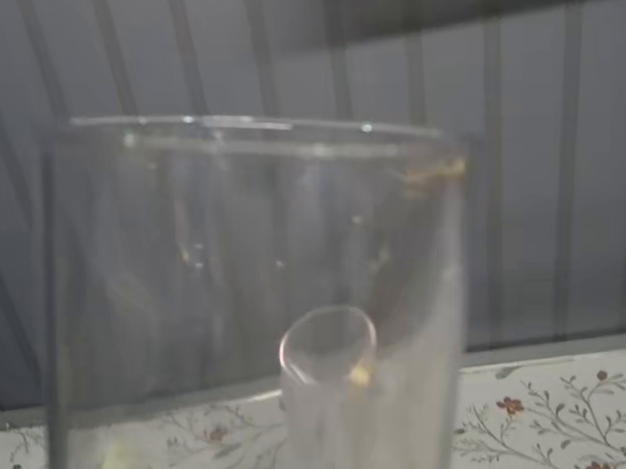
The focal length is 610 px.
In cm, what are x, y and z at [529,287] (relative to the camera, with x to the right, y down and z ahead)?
(18.8, 4.3, 57.7)

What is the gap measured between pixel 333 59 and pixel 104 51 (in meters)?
0.18

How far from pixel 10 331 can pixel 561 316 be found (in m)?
0.52

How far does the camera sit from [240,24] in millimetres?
454

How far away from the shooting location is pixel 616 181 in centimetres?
53.2

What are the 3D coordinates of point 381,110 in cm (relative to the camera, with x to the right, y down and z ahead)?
(5.0, -9.2, 49.1)

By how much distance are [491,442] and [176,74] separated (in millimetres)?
359

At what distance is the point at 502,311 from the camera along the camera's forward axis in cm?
58.9

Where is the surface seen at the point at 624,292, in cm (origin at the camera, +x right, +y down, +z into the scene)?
(27.0, 4.7, 58.4)

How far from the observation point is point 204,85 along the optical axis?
47.3cm

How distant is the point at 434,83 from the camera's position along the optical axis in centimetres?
48.4

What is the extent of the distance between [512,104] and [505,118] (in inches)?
0.43

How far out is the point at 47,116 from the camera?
0.48 meters

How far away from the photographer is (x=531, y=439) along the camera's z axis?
489 mm

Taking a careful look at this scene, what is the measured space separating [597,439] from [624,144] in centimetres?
21.3

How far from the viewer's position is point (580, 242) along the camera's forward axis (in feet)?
1.83

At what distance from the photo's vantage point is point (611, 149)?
51.8 centimetres
